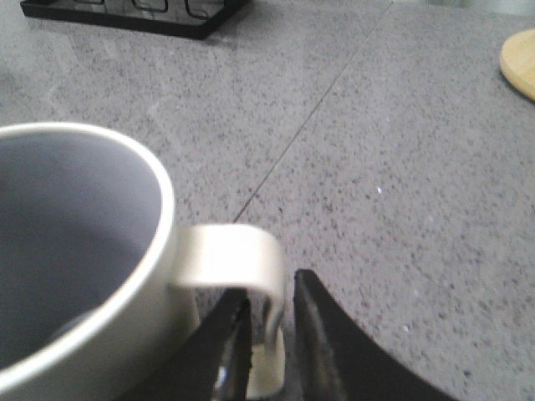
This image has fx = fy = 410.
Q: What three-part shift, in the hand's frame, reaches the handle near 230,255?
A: Left: 1.1 centimeters, up: 2.3 centimeters, back: 1.3 centimeters
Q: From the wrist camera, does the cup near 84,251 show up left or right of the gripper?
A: Left
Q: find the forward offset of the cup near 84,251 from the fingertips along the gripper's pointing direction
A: 3.1 centimeters
